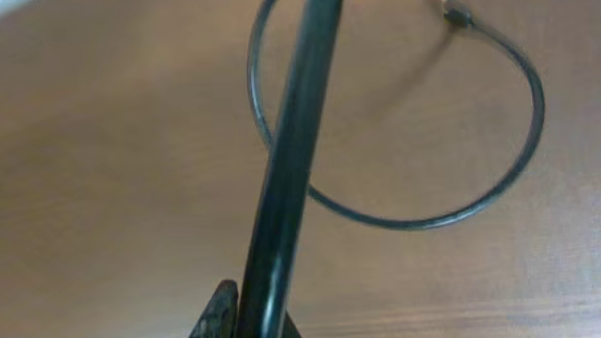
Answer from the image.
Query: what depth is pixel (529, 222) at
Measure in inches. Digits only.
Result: 12.5
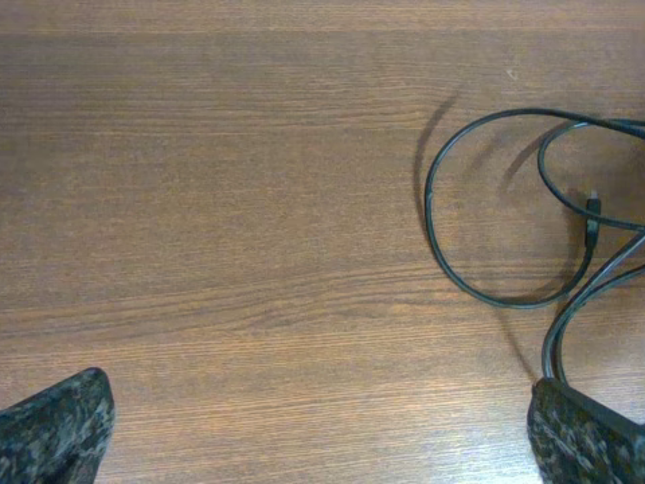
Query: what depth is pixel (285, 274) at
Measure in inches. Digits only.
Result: 14.4
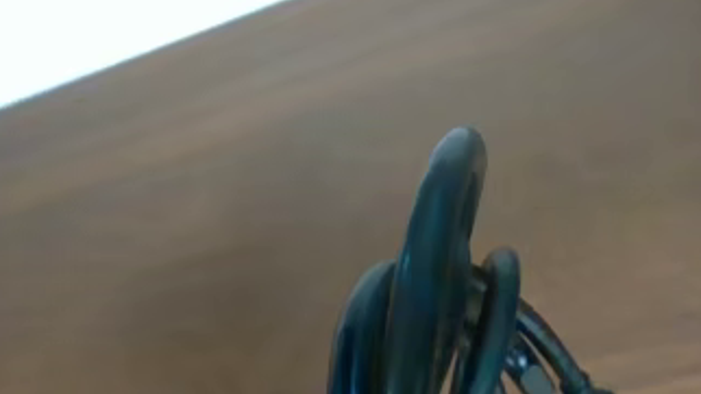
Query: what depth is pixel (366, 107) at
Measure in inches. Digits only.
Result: 20.9
